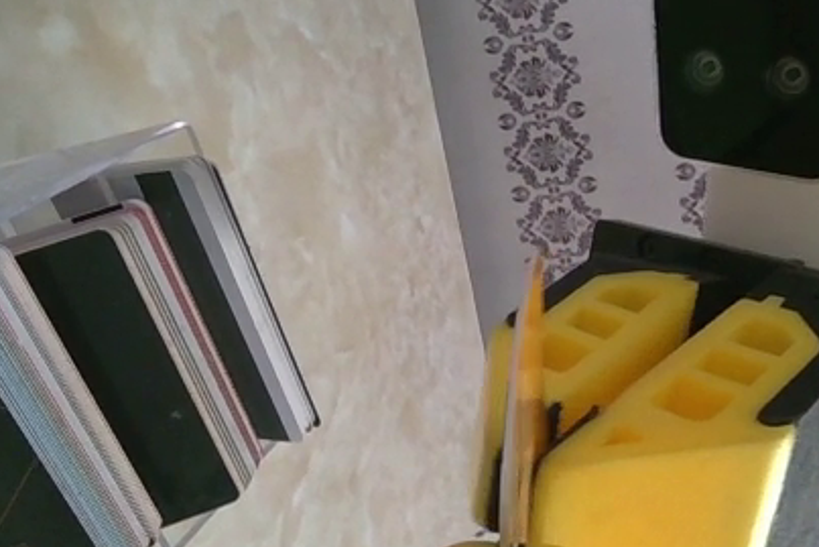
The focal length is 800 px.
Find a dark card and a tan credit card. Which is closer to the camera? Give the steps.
Dark card: at (80, 277), depth ≈ 18.7 cm
Tan credit card: at (527, 415), depth ≈ 10.8 cm
Compare the depths: 10.8 < 18.7
Closer: tan credit card
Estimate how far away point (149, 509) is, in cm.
20.5
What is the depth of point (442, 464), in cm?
55.0
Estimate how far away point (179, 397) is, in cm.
20.5
